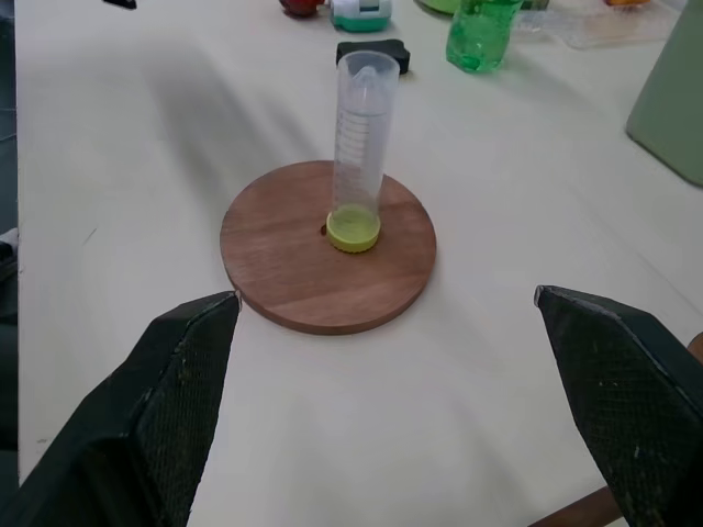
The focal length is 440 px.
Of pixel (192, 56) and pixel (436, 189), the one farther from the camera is pixel (192, 56).
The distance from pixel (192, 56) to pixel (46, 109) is 0.14 m.
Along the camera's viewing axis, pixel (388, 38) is 0.45 m out.
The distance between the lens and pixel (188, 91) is 0.39 m.
